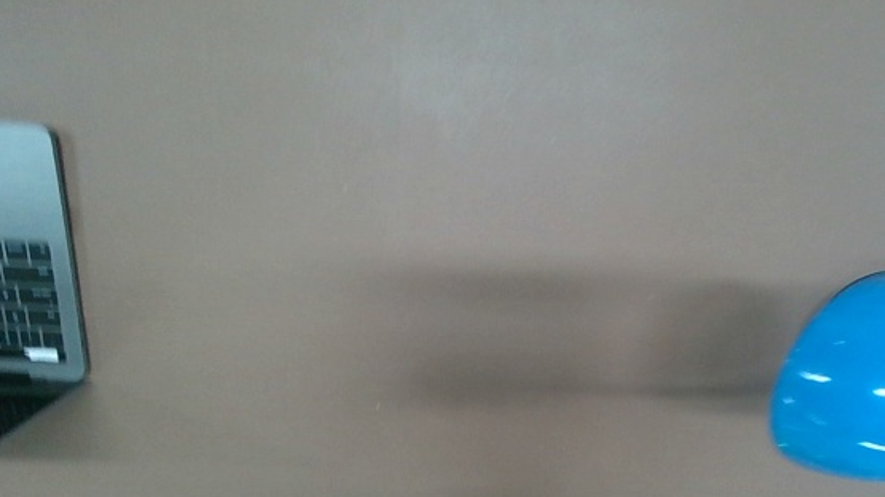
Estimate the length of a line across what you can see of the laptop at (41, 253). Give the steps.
Actual size ≈ 22.5 cm
Edge pixels: (41, 126), (41, 408)
Apparent size = 408 - 126 = 282 px
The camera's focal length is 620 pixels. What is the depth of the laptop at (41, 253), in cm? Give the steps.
Distance from the camera = focal length * actual size / apparent size = 620 * 22.5 / 282 = 49.5 cm
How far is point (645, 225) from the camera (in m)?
0.510
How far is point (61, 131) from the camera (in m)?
0.483
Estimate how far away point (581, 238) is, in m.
0.512
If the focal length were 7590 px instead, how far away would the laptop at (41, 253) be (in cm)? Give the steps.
Distance from the camera = focal length * actual size / apparent size = 7590 * 22.5 / 282 = 605.6 cm
